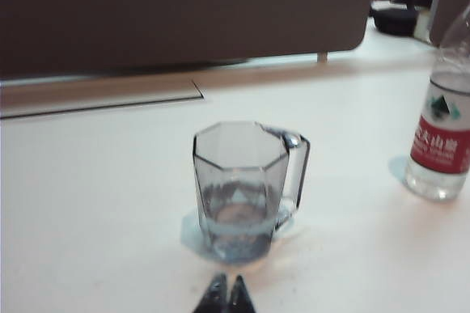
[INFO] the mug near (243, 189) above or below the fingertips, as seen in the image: above
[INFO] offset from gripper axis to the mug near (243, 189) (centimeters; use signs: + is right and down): (-0.9, 8.6)
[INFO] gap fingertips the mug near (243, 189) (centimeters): 18.2
